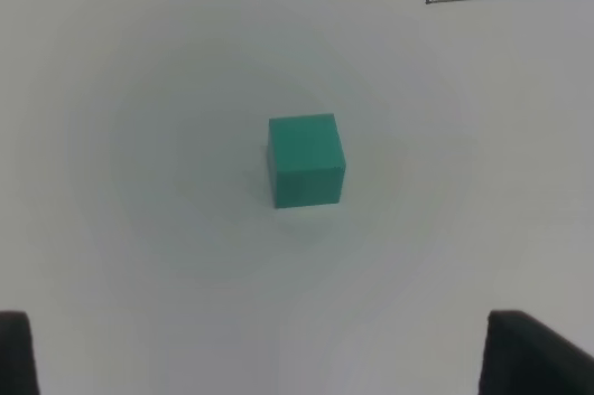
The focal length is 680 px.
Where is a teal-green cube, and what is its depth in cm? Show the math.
Position in the image: (307, 160)
Edges: (303, 115), (310, 204)
Size in the image = √((310 - 303)² + (204 - 115)²) = 89 px
Physical size ≈ 5.6 cm
Distance from the camera = focal length × physical size / size in the image = 680 × 5.6 / 89 = 42.8 cm
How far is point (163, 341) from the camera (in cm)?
37.5
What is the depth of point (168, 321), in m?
0.382
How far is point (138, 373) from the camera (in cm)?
36.5
